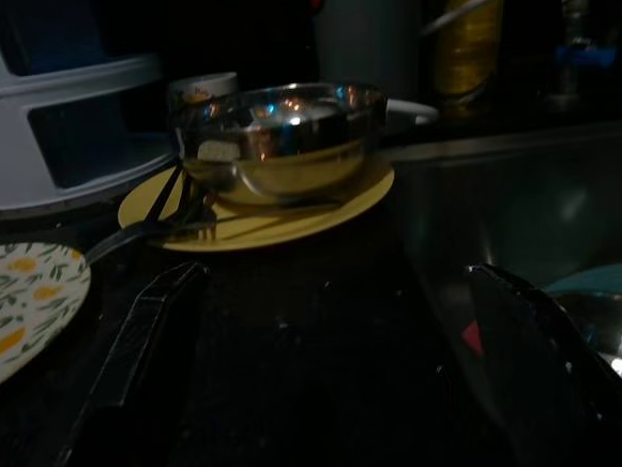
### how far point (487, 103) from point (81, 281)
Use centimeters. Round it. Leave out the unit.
49

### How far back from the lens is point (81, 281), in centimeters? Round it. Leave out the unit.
27

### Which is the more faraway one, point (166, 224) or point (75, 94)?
point (75, 94)

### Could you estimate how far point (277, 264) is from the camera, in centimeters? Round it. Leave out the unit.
27

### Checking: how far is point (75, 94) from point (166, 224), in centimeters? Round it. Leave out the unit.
18

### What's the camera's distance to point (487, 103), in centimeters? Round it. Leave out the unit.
54

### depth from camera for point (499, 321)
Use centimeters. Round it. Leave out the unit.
9

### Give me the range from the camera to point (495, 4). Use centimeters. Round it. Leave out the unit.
49

